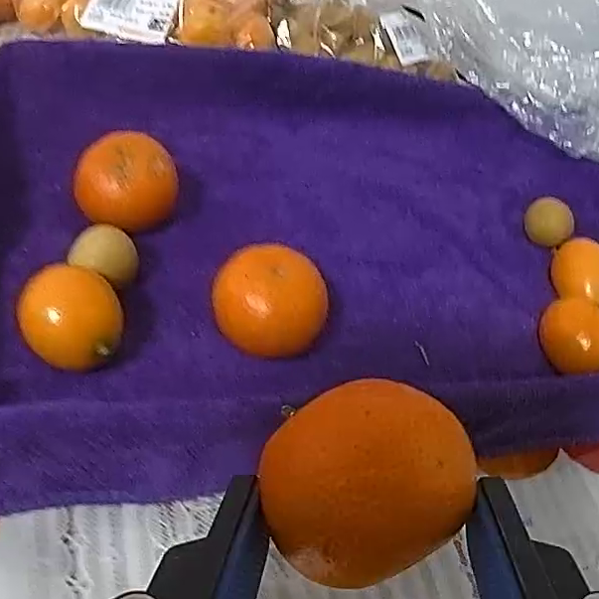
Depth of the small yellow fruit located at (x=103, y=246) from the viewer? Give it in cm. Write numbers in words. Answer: Twenty centimetres
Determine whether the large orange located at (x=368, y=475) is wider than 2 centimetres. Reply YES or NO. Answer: YES
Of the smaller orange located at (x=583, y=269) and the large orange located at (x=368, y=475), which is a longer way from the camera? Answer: The smaller orange
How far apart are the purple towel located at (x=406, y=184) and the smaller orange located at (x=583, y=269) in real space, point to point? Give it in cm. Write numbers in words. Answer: Ten centimetres
